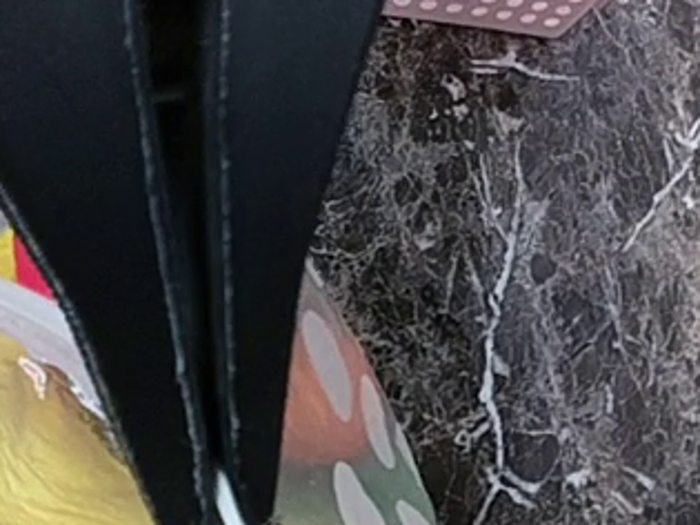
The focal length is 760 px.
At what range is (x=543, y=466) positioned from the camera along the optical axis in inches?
15.05

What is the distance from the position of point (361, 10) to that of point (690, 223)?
0.425 meters

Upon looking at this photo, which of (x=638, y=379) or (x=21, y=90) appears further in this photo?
(x=638, y=379)

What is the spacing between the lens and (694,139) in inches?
17.74

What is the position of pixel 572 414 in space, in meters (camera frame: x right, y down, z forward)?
(0.120, 0.080, 0.392)

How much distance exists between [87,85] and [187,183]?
0.048 ft

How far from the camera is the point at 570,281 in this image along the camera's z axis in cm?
40.9

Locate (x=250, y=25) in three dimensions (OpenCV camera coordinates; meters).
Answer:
(-0.008, -0.019, 0.060)

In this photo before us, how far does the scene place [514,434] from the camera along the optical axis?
38.2cm

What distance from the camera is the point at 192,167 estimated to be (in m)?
0.066

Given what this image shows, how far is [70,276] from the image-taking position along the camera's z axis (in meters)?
0.060

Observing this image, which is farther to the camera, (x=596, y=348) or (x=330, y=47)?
(x=596, y=348)

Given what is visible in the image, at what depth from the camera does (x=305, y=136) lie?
0.065 meters

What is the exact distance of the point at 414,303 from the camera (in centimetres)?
38.7

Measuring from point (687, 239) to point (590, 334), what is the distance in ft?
0.313

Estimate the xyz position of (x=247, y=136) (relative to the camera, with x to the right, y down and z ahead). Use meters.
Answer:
(-0.008, -0.011, 0.063)

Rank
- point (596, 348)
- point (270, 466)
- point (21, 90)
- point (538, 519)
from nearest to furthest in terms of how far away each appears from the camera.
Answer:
point (21, 90), point (270, 466), point (538, 519), point (596, 348)

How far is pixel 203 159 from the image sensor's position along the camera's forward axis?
64 millimetres

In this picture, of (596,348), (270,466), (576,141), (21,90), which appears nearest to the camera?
(21,90)

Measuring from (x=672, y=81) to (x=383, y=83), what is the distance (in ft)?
0.643

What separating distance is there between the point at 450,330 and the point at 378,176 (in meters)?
0.088

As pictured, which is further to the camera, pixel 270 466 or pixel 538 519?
pixel 538 519
